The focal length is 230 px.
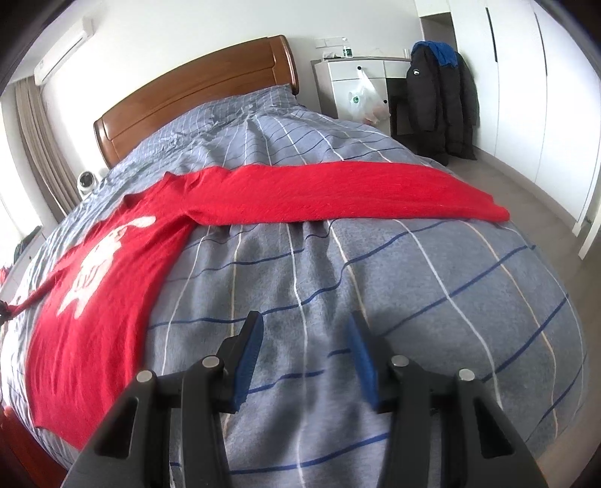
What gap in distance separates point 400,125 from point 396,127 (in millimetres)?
40

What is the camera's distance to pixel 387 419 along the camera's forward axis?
0.256ft

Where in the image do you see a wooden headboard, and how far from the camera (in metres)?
[188,93], 1.257 metres

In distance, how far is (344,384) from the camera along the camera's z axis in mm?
100

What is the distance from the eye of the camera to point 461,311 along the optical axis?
0.10 m

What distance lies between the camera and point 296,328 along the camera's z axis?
0.14 meters

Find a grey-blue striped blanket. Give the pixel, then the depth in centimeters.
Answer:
[376,292], 13.2 centimeters

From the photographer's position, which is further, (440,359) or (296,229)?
(296,229)

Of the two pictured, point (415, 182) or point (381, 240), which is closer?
point (381, 240)

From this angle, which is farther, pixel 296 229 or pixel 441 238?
pixel 296 229

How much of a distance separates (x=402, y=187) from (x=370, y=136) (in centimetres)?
18.8

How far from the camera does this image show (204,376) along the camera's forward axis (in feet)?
0.22

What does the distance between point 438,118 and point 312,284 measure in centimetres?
166.4

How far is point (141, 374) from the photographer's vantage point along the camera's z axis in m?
0.06

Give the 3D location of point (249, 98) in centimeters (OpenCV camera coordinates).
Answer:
(-34.7, -103.7, 121.4)

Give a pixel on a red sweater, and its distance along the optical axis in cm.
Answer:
[112, 285], 19.9 cm

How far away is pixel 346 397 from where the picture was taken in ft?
0.31

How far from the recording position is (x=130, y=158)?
1183mm

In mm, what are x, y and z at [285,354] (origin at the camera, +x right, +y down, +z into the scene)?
(-11, 57, 129)

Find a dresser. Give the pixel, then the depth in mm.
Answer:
[352, 85], 1182 mm

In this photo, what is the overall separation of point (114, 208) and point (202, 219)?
438mm
